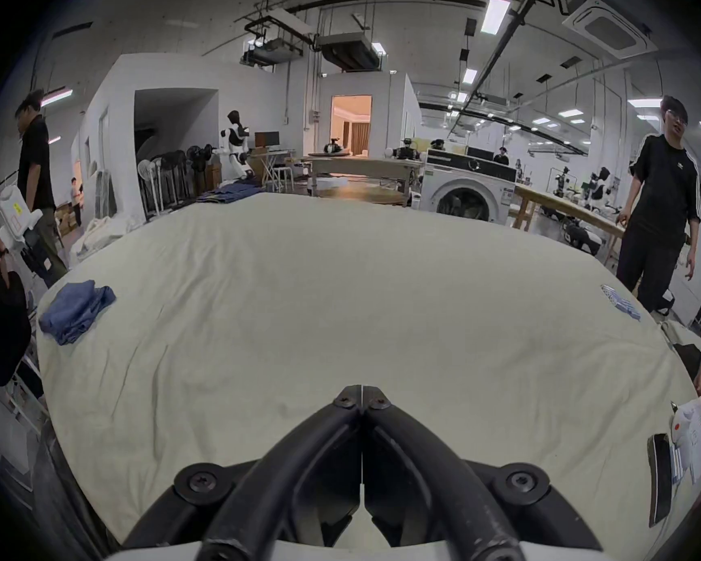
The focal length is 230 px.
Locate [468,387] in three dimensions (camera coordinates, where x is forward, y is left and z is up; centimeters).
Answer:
(22.0, -13.3, -12.1)

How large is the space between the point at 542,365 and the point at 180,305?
56.3cm

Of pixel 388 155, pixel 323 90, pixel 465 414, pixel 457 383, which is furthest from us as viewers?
pixel 323 90

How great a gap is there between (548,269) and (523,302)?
0.944 ft

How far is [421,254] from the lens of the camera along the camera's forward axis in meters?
0.512

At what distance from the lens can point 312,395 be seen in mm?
214

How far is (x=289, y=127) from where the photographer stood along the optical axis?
5117 millimetres

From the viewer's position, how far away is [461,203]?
4.288ft

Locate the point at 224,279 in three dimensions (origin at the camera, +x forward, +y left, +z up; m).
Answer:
(0.387, 0.233, 0.004)

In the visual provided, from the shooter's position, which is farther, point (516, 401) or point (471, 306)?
point (471, 306)

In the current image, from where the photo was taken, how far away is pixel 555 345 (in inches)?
10.28

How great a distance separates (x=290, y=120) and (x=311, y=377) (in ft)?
21.713

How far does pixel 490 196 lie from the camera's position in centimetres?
118.9

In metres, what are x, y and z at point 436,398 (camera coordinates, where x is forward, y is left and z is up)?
(0.210, -0.089, -0.124)

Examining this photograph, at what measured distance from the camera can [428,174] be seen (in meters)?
1.260

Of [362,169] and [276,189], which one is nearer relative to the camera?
[362,169]

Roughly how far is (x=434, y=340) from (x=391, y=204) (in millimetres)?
1477

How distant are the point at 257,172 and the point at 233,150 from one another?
117.4 cm

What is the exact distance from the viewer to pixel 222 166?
13.447 feet

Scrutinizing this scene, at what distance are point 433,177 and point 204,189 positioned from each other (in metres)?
4.606

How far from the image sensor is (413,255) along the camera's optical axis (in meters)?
0.505

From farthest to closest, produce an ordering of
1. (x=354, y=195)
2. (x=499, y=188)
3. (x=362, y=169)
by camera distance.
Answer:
1. (x=354, y=195)
2. (x=362, y=169)
3. (x=499, y=188)

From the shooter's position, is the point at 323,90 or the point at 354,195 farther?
the point at 323,90
